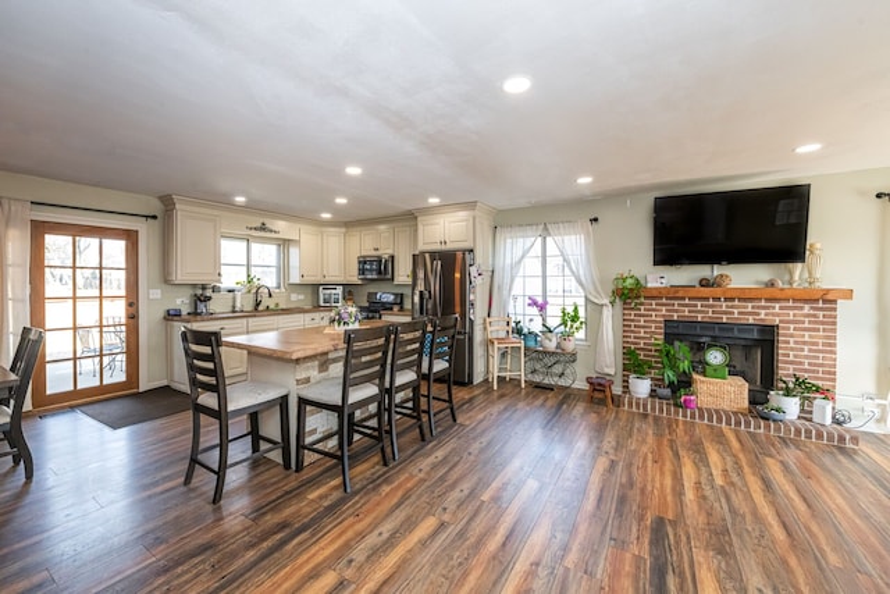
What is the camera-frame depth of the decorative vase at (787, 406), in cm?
340.8
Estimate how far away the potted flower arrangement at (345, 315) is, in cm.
326.0
